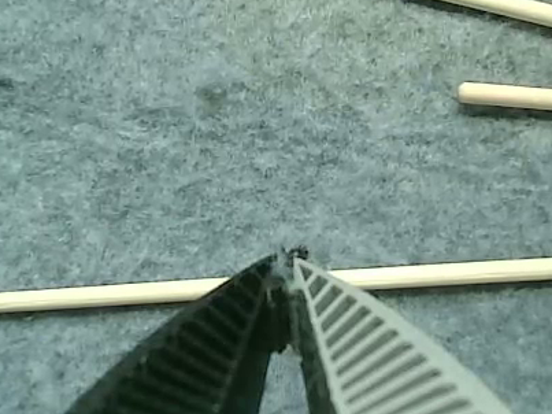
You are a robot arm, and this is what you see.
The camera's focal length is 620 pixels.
the single chopstick at pixel (503, 268) depth (from camera)	6.3 inches.
the spot at pixel (255, 34) z distance from camera	7.0 inches.
real distance the spot at pixel (425, 314) to the single chopstick at pixel (503, 268)	0.9 inches.
distance camera to the spot at pixel (118, 56)	7.2 inches.
est. distance the spot at pixel (302, 18) to the spot at pixel (307, 82)	0.8 inches.
the spot at pixel (302, 18) camera depth	7.0 inches.
camera depth of the spot at pixel (307, 82)	6.9 inches.
the spot at pixel (348, 185) → the spot at pixel (267, 407) length	2.5 inches.
